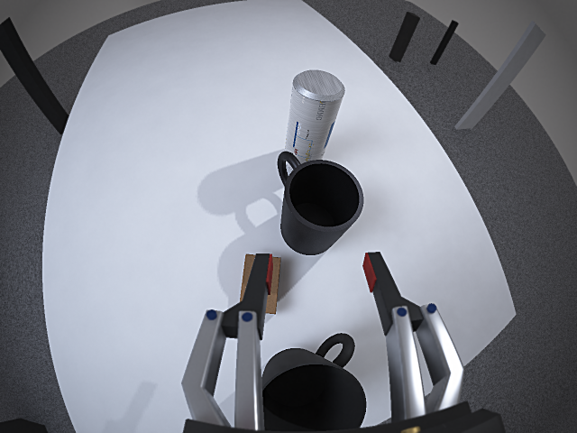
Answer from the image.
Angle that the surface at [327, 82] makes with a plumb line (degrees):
90
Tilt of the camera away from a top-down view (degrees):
23
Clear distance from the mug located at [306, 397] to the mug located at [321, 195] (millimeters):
87
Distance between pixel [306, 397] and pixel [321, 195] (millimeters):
232
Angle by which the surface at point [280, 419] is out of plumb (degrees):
3
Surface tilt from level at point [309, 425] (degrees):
87
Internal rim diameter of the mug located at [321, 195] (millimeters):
65
